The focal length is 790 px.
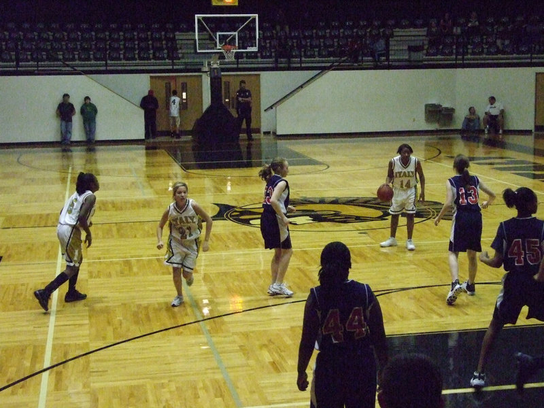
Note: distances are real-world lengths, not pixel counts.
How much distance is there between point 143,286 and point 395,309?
10.2ft

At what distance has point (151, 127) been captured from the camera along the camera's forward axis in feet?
96.1

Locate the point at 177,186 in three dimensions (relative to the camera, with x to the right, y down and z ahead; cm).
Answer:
(-101, -18, 837)

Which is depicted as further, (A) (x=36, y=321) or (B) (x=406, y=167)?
(B) (x=406, y=167)

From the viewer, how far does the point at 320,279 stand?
4398mm

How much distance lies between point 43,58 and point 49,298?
73.0 feet

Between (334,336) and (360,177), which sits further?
(360,177)

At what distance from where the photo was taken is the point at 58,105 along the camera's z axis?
27.7 metres

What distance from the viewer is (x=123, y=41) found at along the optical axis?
30.9 m

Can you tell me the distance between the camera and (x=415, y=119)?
30.7 metres

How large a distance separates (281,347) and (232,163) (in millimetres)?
14391

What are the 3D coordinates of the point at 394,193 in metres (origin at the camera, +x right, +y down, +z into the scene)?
(1.72, -0.15, 11.11)

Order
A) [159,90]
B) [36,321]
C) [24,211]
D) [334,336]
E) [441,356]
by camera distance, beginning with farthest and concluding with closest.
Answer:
1. [159,90]
2. [24,211]
3. [36,321]
4. [441,356]
5. [334,336]

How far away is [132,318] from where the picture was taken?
8.27 metres

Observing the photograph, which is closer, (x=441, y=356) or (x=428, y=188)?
(x=441, y=356)

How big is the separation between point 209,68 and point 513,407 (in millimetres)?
22148

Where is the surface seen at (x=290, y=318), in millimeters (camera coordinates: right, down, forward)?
(193, 1185, 8141)

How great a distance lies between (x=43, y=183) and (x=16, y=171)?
2.62 metres

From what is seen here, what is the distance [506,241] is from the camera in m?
5.93

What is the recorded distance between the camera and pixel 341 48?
31625 millimetres

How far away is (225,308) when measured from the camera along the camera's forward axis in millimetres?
8562

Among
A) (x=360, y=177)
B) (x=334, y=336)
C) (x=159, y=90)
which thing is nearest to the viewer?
(x=334, y=336)

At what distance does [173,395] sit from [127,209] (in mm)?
8830
